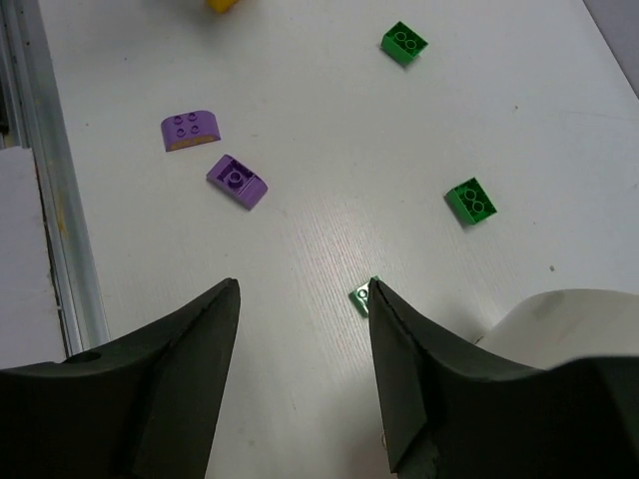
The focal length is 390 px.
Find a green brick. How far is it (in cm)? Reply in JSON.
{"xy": [469, 200], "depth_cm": 43.4}
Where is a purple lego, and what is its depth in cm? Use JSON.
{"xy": [241, 184], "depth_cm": 42.5}
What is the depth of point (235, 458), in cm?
37.6
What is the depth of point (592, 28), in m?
0.53
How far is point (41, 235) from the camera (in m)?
0.41
